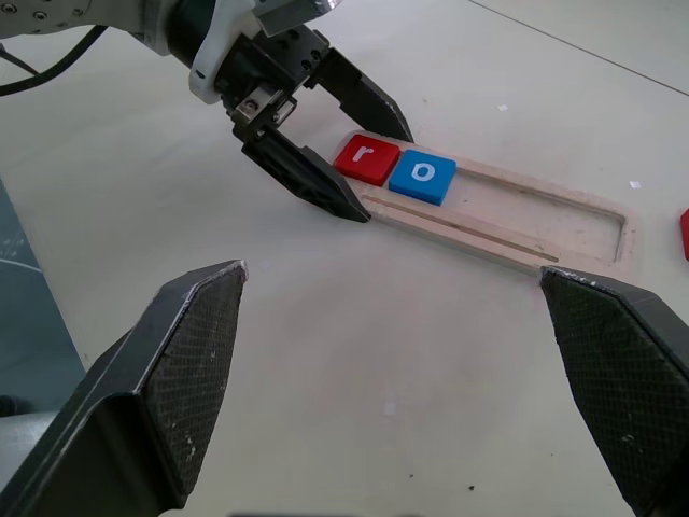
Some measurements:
**Question:** Need depth of the blue block from the camera. Give it in centimeters.
**Answer:** 24.0 cm

**Question:** The wooden tray — depth? Give it in centimeters.
**Answer:** 22.6 cm

**Question:** How much jaw opening does the blue block require? Give it in centimeters.
**Answer:** 3.1 cm

